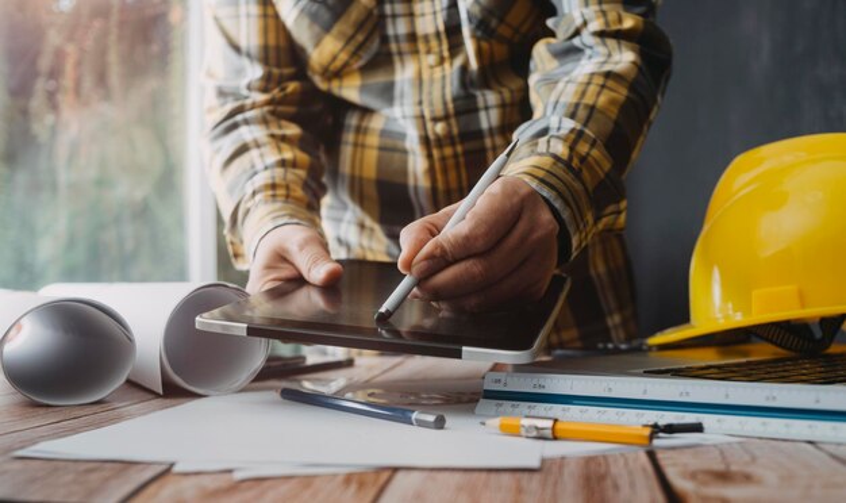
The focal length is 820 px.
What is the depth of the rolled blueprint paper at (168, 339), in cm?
78.5
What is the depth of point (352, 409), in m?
0.62
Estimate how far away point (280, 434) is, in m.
0.54
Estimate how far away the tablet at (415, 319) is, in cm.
66.8
